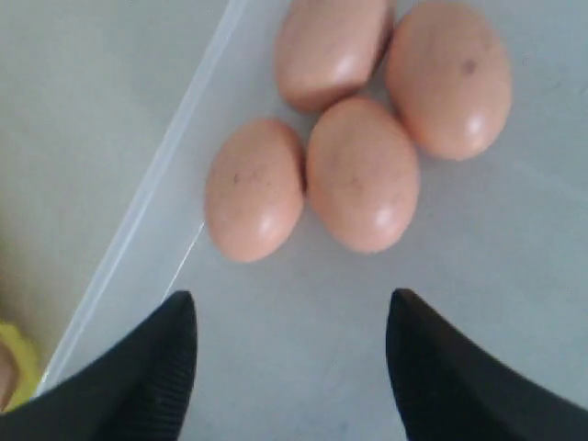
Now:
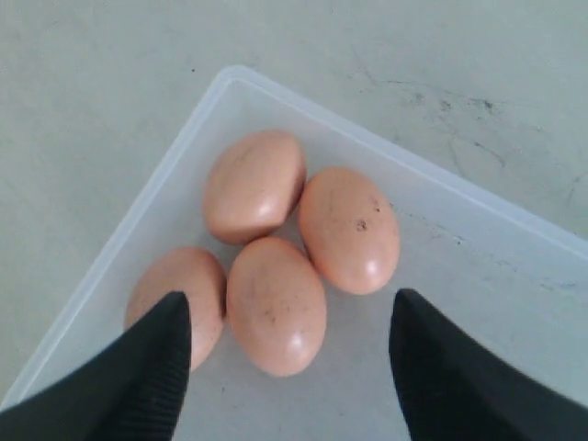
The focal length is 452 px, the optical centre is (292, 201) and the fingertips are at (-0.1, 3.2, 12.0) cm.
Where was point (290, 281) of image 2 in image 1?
[375, 147]
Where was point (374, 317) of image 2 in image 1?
[472, 186]
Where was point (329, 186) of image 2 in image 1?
[425, 24]
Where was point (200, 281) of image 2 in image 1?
[278, 155]
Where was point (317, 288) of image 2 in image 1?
[408, 153]
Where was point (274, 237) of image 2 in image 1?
[357, 98]
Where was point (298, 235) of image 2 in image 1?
[385, 92]
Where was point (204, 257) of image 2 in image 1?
[280, 129]
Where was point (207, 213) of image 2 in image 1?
[279, 76]
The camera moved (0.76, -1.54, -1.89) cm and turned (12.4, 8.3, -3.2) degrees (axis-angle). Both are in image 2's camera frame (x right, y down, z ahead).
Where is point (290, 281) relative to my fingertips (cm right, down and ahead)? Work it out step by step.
Same point in image 1: (375, 147)
Lens distortion: small
Corrected for the turn = (375, 147) rotated by (-12.4, -8.3, 3.2) degrees = (308, 248)
Parallax in y = 248 - 281 = -33 px
Pixels from centre = 248 - 201 = 47 px
Depth = (focal length * move down - pixels from centre * move ahead) / parallax = (452 * (-1.54) - 47 * (-1.89)) / (-33) = (-696.08 - (-88.83)) / (-33) = -607.25 / (-33) = 18.4 cm
Right of the camera = (x - centre x) * depth / focal length = (290 - 292) * 18.4 / 452 = -0.1 cm
Down from the camera = (y - centre y) * depth / focal length = (281 - 201) * 18.4 / 452 = 3.3 cm
From the fingertips = (right, down, depth) - fingertips = (-0.1, 3.3, 18.4) - (-0.1, 3.2, 12.0) = (0.0, 0.1, 6.4) cm
Between the fingers? no
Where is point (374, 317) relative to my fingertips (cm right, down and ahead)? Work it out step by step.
Same point in image 1: (472, 186)
Lens distortion: small
Corrected for the turn = (472, 186) rotated by (-12.4, -8.3, 3.2) degrees = (400, 291)
Parallax in x = 400 - 374 = 26 px
Pixels from centre = 400 - 292 = 108 px
Depth = (focal length * move right - pixels from centre * move ahead) / parallax = (452 * 0.76 - 108 * (-1.89)) / 26 = (343.52 - (-204.12)) / 26 = 547.64 / 26 = 21.1 cm
Right of the camera = (x - centre x) * depth / focal length = (374 - 292) * 21.1 / 452 = 3.8 cm
Down from the camera = (y - centre y) * depth / focal length = (317 - 201) * 21.1 / 452 = 5.4 cm
From the fingertips = (right, down, depth) - fingertips = (3.8, 5.4, 21.1) - (-0.1, 3.2, 12.0) = (3.9, 2.2, 9.1) cm
Between the fingers? no
